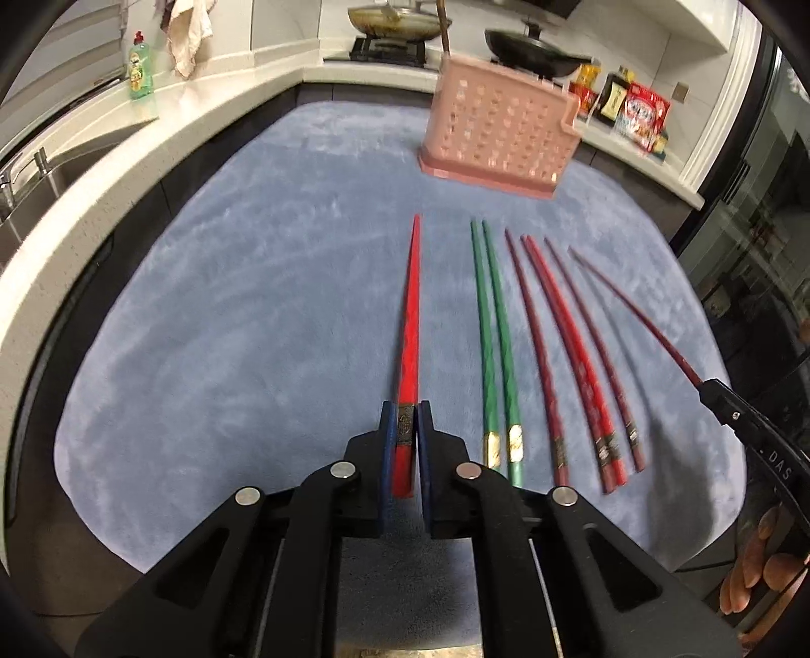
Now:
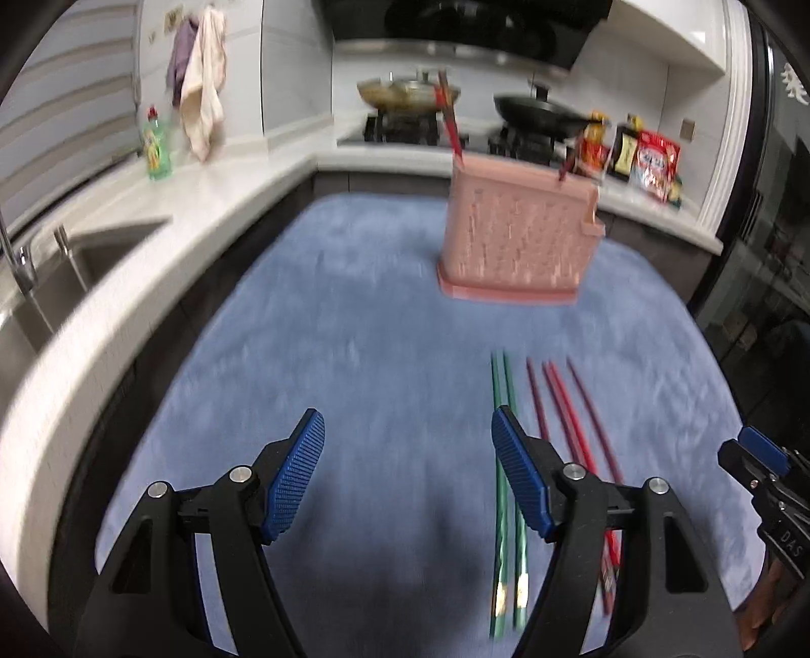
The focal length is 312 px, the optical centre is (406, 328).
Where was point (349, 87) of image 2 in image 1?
[339, 13]
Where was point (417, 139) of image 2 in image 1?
[404, 61]
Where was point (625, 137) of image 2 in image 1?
[615, 85]
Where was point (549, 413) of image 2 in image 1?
[528, 275]
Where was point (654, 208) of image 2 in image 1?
[637, 152]
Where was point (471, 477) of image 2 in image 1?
[453, 317]
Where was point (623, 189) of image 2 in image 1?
[608, 131]
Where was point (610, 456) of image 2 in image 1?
[592, 327]
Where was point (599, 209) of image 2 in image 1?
[581, 139]
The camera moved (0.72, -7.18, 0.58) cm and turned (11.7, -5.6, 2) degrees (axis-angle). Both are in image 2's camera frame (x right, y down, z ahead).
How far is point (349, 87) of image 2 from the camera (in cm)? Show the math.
Same point in image 1: (339, 13)
Lens distortion: too large to triangulate
Depth by eye ≈ 94.5 cm
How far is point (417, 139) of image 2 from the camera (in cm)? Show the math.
Same point in image 1: (404, 61)
Lens distortion: too large to triangulate
Depth by eye ≈ 76.6 cm
